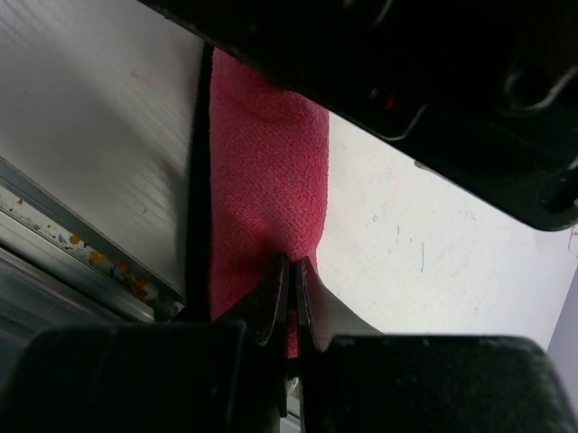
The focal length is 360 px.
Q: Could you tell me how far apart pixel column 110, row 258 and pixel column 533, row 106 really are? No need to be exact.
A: 6 inches
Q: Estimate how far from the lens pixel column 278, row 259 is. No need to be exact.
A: 5 inches
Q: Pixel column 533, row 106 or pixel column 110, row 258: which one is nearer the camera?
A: pixel column 533, row 106
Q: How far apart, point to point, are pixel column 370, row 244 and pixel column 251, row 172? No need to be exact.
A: 5 inches
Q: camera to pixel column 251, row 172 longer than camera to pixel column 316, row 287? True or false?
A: true
